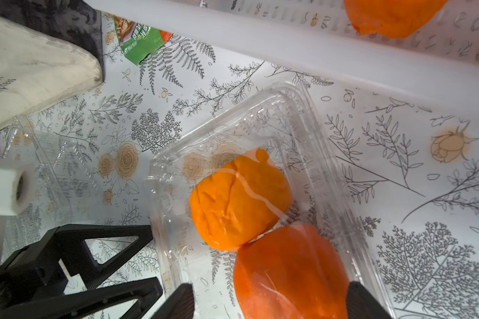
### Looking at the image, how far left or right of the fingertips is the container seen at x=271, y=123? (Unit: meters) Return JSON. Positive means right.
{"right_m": 0.003}

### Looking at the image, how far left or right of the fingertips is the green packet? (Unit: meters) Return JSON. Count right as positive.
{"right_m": -0.152}

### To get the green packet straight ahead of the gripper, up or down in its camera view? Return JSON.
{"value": "up"}

